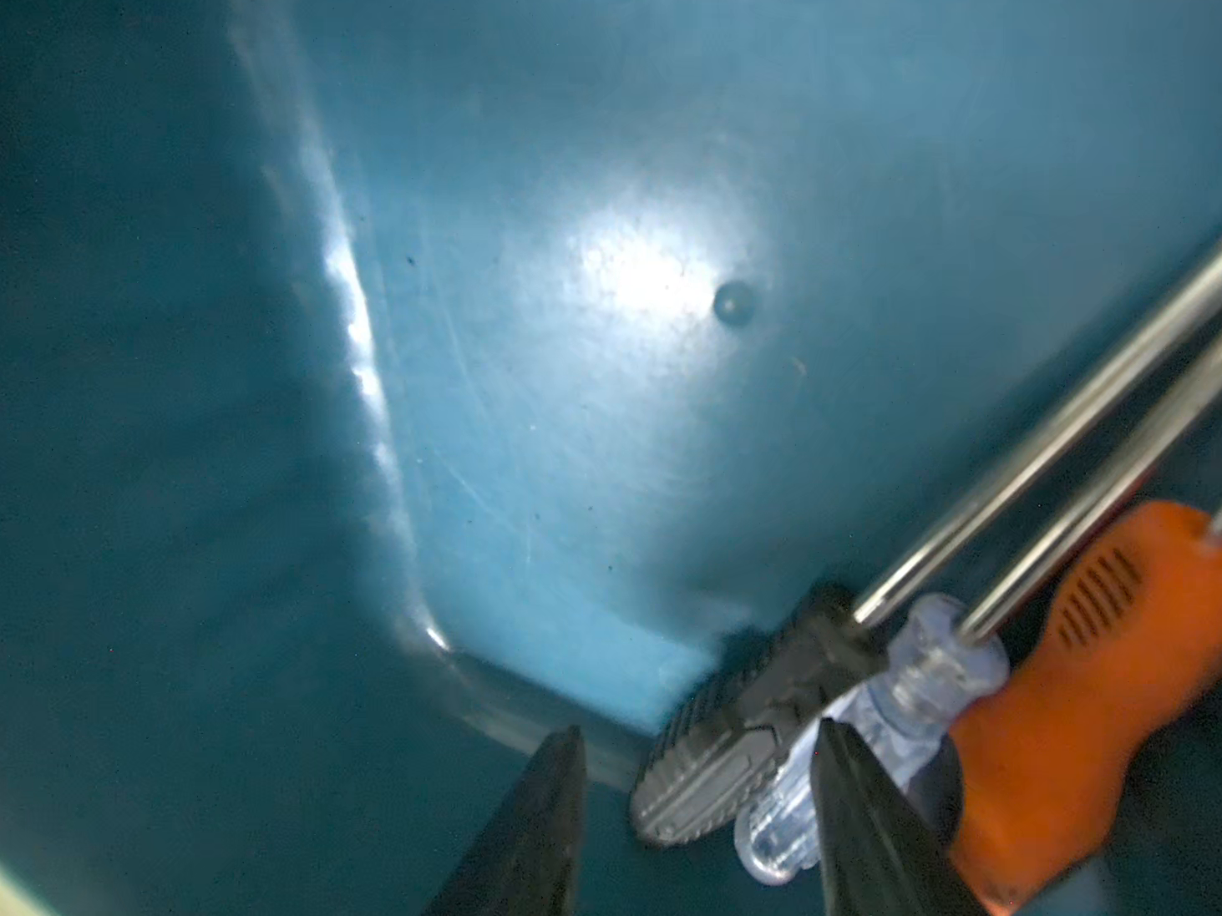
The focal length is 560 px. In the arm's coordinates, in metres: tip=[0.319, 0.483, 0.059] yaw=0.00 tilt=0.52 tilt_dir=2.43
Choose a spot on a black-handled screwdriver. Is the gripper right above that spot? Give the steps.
Black-handled screwdriver: pixel (733, 729)
Where the gripper would land: (725, 716)
Error right in the picture ≈ 0.002 m
Error up in the picture ≈ -0.002 m
Picture right, in the arm's axes = (cos(yaw), sin(yaw)) = (cos(0.00), sin(0.00)) = (1.000, 0.000)
Picture up, in the arm's axes = (-sin(yaw), cos(yaw)) = (0.000, 1.000)
Move = error right × picture right + error up × picture up = 0.002 × (1.000, 0.000) + (-0.002) × (0.000, 1.000) = (0.002, -0.002) m
Target = tip + move = (0.319, 0.483) + (0.002, -0.002) = (0.321, 0.481) m
Length of the move = √(0.002² + (-0.002)²) = 0.003 m
Lined up (within 0.02 m)? 0.003 < 0.02, so yes
